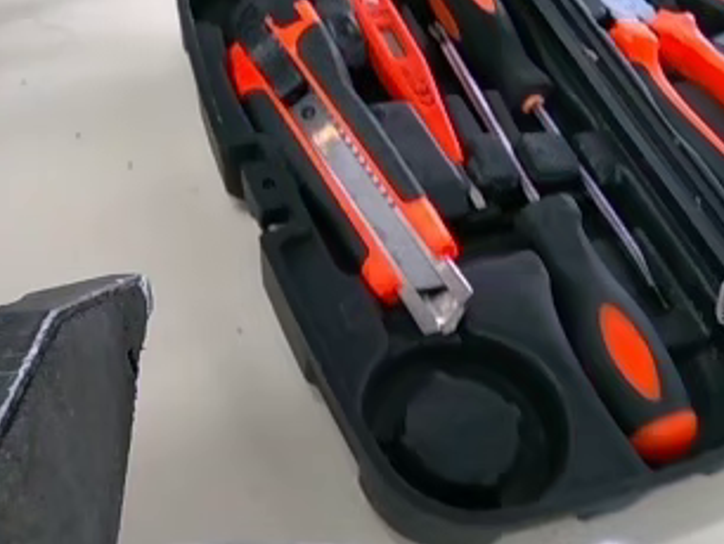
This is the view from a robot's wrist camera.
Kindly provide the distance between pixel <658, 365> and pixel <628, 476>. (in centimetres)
That's roughly 3.9 centimetres.

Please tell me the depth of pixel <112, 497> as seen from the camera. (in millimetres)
It's 87 millimetres away.

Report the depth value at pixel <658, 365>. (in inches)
10.8 inches.

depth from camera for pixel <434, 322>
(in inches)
It's roughly 10.8 inches from the lens.

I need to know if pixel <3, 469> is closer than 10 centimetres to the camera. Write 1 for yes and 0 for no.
1

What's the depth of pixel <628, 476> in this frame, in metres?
0.252 metres, roughly.

